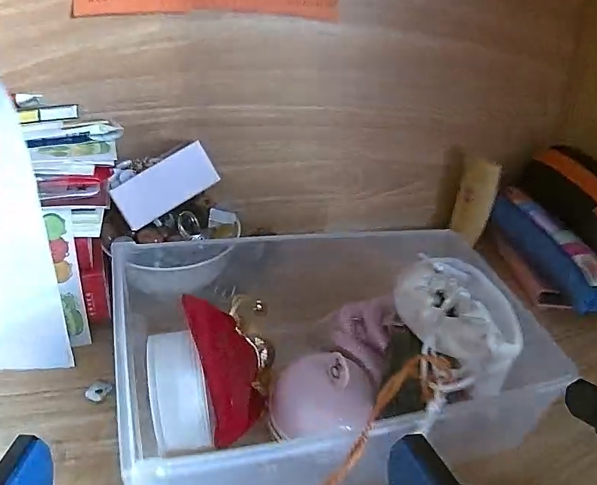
Operator: Find which of the spot at pixel (467, 115) and the spot at pixel (422, 282) lies farther from the camera.
Robot: The spot at pixel (467, 115).
Operator: Find which of the spot at pixel (312, 2) and the spot at pixel (47, 410) lies farther from the camera.
Robot: The spot at pixel (312, 2).
Operator: Find which of the spot at pixel (168, 476) and the spot at pixel (304, 316) lies farther from the camera.
Robot: The spot at pixel (304, 316).
